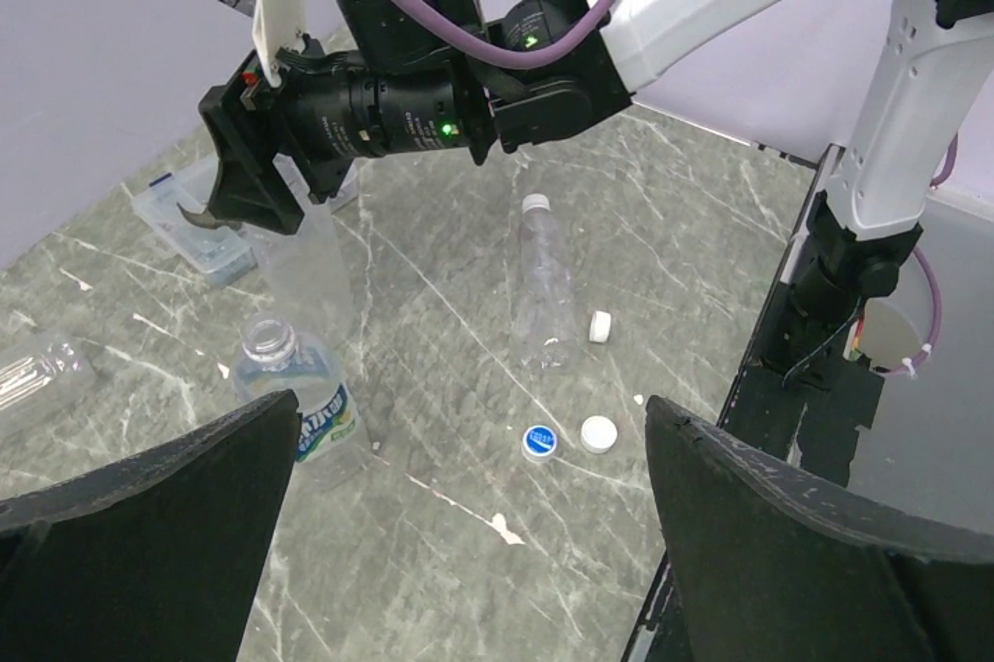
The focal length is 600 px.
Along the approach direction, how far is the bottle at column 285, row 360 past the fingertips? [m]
Around 0.141 meters forward.
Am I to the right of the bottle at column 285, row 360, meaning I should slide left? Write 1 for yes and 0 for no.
1
